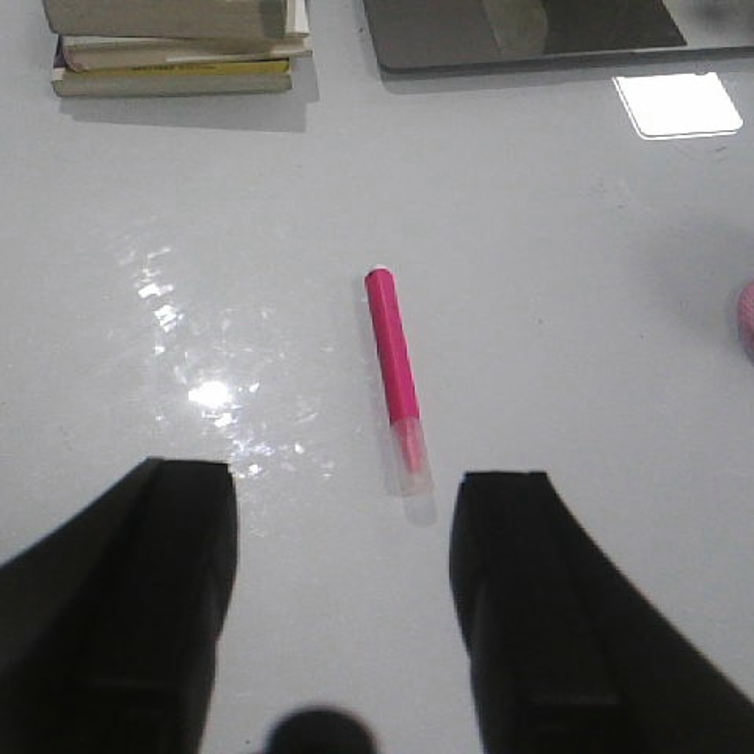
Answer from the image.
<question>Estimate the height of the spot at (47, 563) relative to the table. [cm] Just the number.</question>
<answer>26.3</answer>
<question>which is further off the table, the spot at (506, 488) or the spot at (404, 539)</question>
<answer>spot at (506, 488)</answer>
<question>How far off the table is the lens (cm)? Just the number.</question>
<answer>34.7</answer>
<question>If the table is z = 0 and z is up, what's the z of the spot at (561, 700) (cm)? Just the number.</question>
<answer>27.0</answer>
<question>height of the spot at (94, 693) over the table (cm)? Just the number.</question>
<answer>26.2</answer>
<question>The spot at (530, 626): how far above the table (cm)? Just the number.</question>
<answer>26.3</answer>
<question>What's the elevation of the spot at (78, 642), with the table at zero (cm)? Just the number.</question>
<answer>26.4</answer>
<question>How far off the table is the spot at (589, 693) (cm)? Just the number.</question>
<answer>26.9</answer>
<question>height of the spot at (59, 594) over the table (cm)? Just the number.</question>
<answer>26.7</answer>
